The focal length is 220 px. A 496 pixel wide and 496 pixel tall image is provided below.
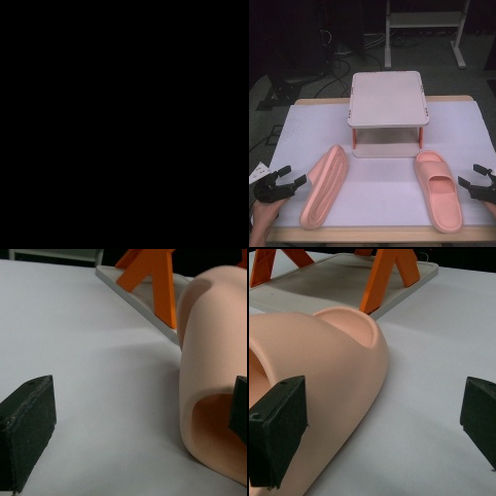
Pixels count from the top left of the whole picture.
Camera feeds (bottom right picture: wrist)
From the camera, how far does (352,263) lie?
0.431m

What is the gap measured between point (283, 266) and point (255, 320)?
1.480ft

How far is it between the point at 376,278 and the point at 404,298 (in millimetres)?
82

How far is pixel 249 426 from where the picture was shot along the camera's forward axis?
0.201 feet

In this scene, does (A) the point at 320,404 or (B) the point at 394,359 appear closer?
(A) the point at 320,404

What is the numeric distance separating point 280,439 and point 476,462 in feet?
0.404

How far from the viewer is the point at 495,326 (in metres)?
0.255

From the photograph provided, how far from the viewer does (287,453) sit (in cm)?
7.3

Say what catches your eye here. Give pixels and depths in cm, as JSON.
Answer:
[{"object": "upright sandal", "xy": [298, 367], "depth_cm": 11.5}]

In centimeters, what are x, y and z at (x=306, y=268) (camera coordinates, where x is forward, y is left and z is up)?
(42.5, 12.9, 20.0)

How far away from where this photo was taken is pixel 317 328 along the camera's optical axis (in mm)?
143

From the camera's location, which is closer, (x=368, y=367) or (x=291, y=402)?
(x=291, y=402)

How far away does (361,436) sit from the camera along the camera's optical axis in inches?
6.21

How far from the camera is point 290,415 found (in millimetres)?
76

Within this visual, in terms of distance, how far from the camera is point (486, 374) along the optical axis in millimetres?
199

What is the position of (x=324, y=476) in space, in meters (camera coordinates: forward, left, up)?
(0.137, 0.030, -0.065)

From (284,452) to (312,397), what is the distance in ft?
0.111

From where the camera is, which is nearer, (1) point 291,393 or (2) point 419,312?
(1) point 291,393
